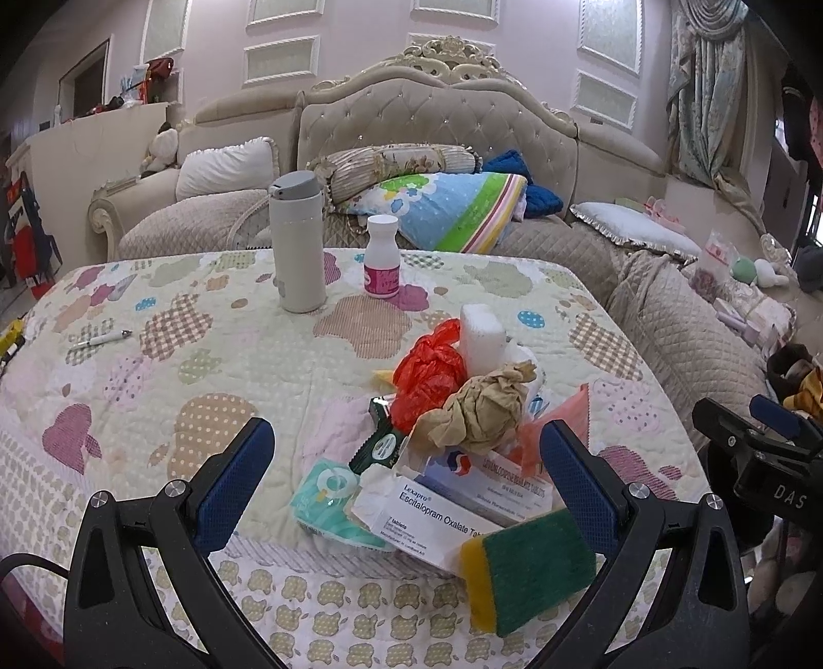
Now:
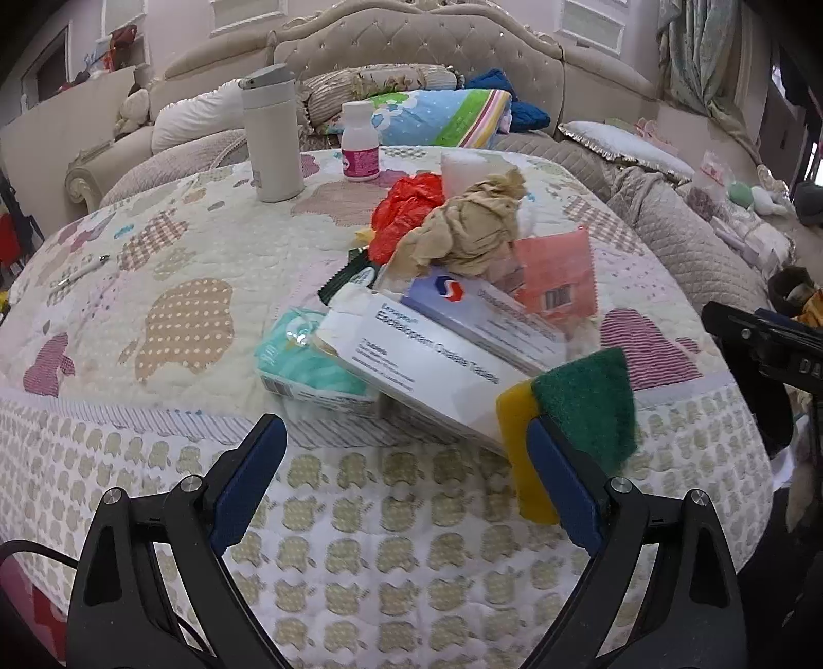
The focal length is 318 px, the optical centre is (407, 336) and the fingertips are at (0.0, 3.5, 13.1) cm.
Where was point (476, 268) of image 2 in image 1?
[483, 448]
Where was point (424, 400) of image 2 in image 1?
[431, 561]
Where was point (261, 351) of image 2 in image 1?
[297, 501]
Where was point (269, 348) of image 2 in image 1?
[303, 498]
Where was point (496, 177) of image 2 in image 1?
[510, 373]
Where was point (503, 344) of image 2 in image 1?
[498, 508]
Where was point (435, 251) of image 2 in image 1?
[451, 440]
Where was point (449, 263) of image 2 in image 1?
[461, 444]
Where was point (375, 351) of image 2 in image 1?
[398, 526]
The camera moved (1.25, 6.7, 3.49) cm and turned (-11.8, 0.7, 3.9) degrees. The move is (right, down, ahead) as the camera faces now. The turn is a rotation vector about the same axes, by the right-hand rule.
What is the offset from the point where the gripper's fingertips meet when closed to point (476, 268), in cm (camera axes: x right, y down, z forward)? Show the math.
Same point in image 1: (483, 448)
Lens distortion: too large to triangulate
Depth ≈ 17.2 cm
Right of the camera ≈ 3.9 cm
Down from the camera ≈ -3.8 cm
From the fingertips = (right, down, depth) - fingertips = (3.9, -3.8, 17.2) - (0.0, 3.5, 13.1) = (3.9, -7.3, 4.1) cm
Between the fingers? no
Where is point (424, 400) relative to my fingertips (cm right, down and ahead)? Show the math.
Same point in image 1: (431, 561)
Lens distortion: too large to triangulate
Depth ≈ 13.6 cm
Right of the camera = (x - centre x) * depth / focal length = (424 - 407) * 13.6 / 318 = 0.7 cm
Down from the camera = (y - centre y) * depth / focal length = (400 - 336) * 13.6 / 318 = 2.7 cm
From the fingertips = (right, down, depth) - fingertips = (0.7, 2.7, 13.6) - (0.0, 3.5, 13.1) = (0.7, -0.8, 0.5) cm
Between the fingers? maybe
